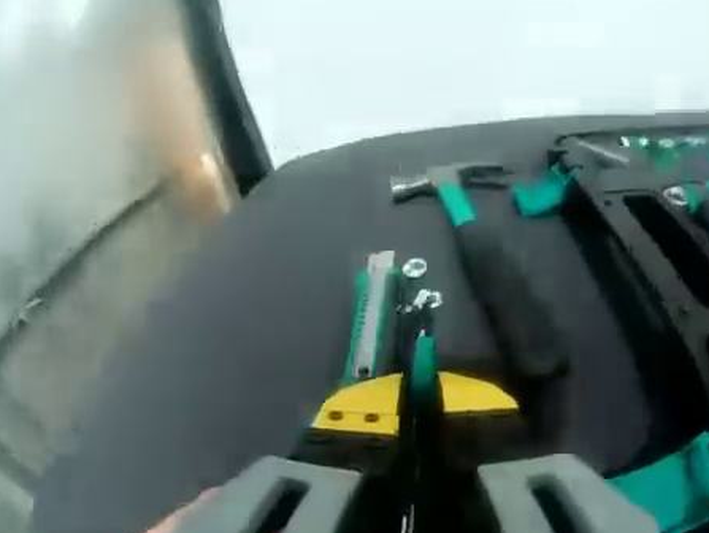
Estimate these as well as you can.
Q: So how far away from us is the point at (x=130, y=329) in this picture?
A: 0.274 meters
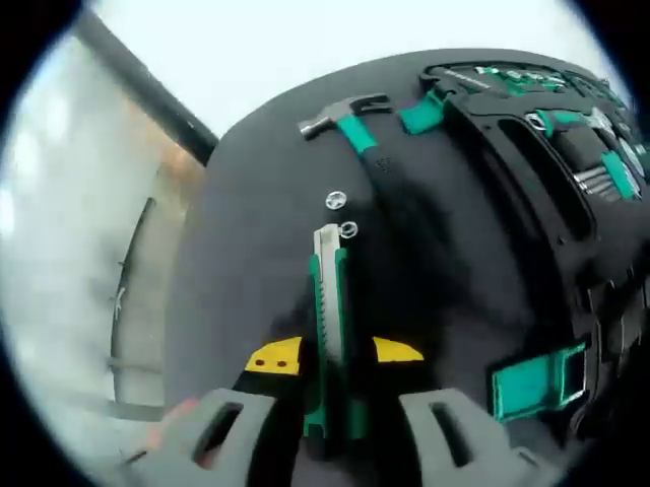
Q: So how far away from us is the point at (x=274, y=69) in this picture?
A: 0.313 meters
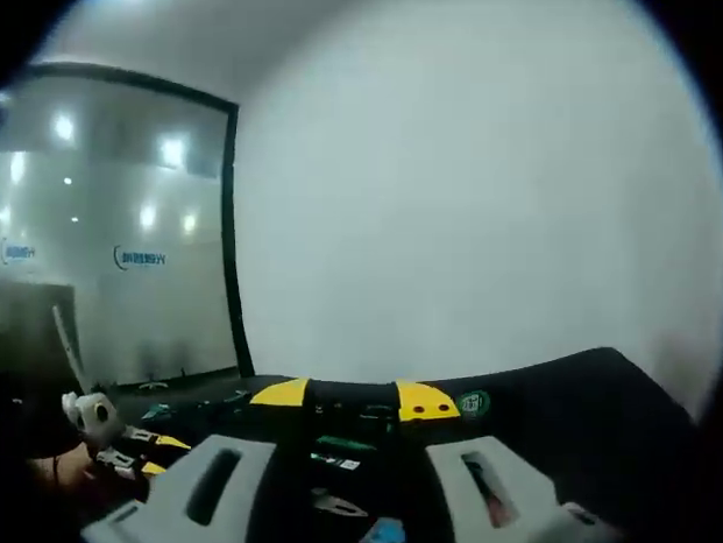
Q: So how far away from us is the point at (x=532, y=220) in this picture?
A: 0.421 meters
